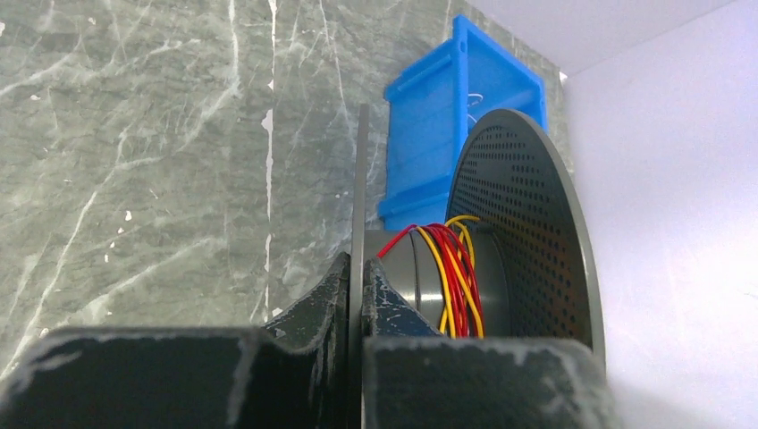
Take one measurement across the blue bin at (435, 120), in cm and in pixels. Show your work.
Actual size ≈ 19.5 cm
Edges: (387, 188), (515, 58)
Size in pixels = √((515 - 387)² + (188 - 58)²) = 182 px
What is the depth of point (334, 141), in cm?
38.3
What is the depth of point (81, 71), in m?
0.26
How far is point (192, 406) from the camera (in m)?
0.03
